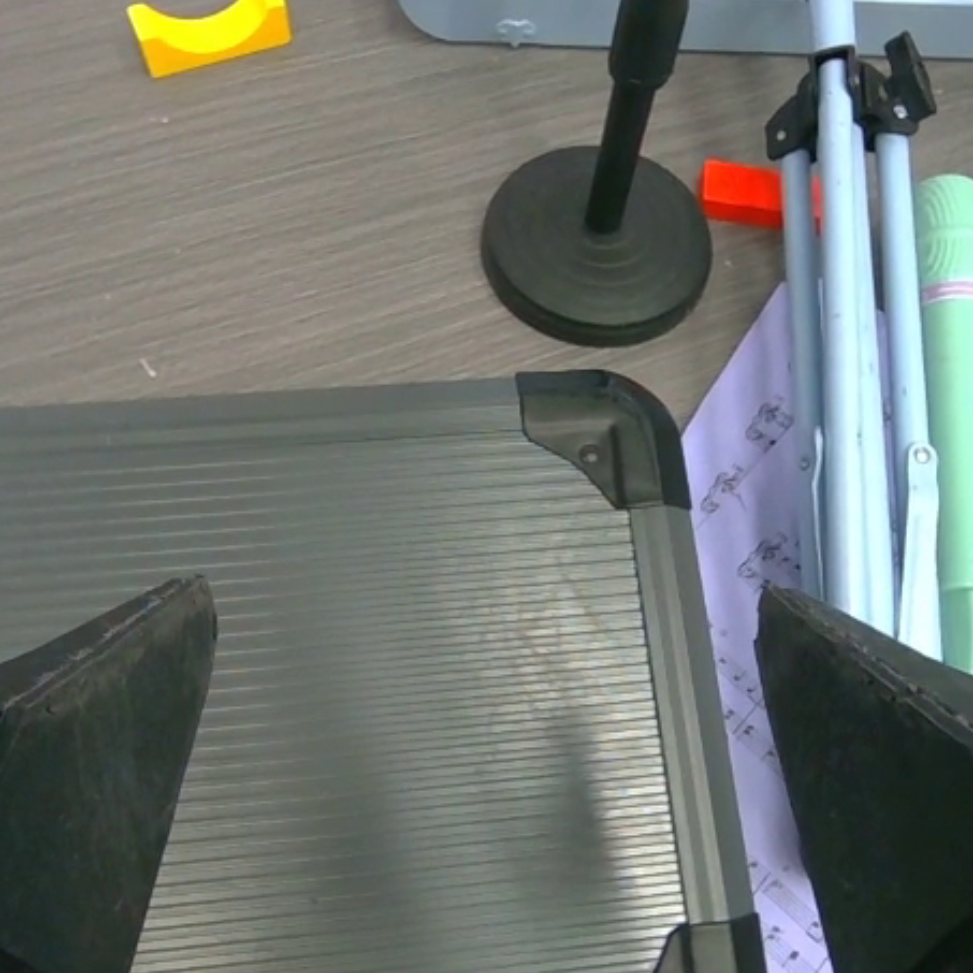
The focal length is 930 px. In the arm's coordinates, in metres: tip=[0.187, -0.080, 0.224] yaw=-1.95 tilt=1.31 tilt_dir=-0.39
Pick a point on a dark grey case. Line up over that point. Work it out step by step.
Dark grey case: pixel (456, 830)
Where the gripper would land: (462, 721)
Gap right in the picture ≈ -0.001 m
Gap up in the picture ≈ -0.027 m
Picture right, in the arm's axes = (cos(yaw), sin(yaw)) = (cos(-1.95), sin(-1.95)) = (-0.370, -0.929)
Picture up, in the arm's axes = (-sin(yaw), cos(yaw)) = (0.929, -0.370)
Move = gap right × picture right + gap up × picture up = -0.001 × (-0.370, -0.929) + (-0.027) × (0.929, -0.370) = (-0.025, 0.011) m
Goal = tip + move = (0.187, -0.080) + (-0.025, 0.011) = (0.162, -0.069) m
Distance to move = √((-0.025)² + 0.011²) = 0.027 m
Lined up before the move (within 0.02 m)? 0.027 ≥ 0.02, so no
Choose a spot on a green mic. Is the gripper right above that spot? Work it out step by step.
Green mic: pixel (956, 235)
Where the gripper would land: (462, 721)
Gap right in the picture ≈ 0.218 m
Gap up in the picture ≈ 0.225 m
Picture right, in the arm's axes = (cos(yaw), sin(yaw)) = (cos(-1.95), sin(-1.95)) = (-0.370, -0.929)
Picture up, in the arm's axes = (-sin(yaw), cos(yaw)) = (0.929, -0.370)
Move = gap right × picture right + gap up × picture up = 0.218 × (-0.370, -0.929) + 0.225 × (0.929, -0.370) = (0.128, -0.286) m
Goal = tip + move = (0.187, -0.080) + (0.128, -0.286) = (0.315, -0.366) m
Distance to move = √(0.128² + (-0.286)²) = 0.313 m
Lined up (within 0.02 m)? 0.313 ≥ 0.02, so no
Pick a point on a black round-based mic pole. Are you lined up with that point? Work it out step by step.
Black round-based mic pole: pixel (596, 241)
Where the gripper would land: (462, 721)
Gap right in the picture ≈ 0.060 m
Gap up in the picture ≈ 0.233 m
Picture right, in the arm's axes = (cos(yaw), sin(yaw)) = (cos(-1.95), sin(-1.95)) = (-0.370, -0.929)
Picture up, in the arm's axes = (-sin(yaw), cos(yaw)) = (0.929, -0.370)
Move = gap right × picture right + gap up × picture up = 0.060 × (-0.370, -0.929) + 0.233 × (0.929, -0.370) = (0.194, -0.142) m
Goal = tip + move = (0.187, -0.080) + (0.194, -0.142) = (0.381, -0.222) m
Distance to move = √(0.194² + (-0.142)²) = 0.240 m
Lined up (within 0.02 m)? 0.240 ≥ 0.02, so no
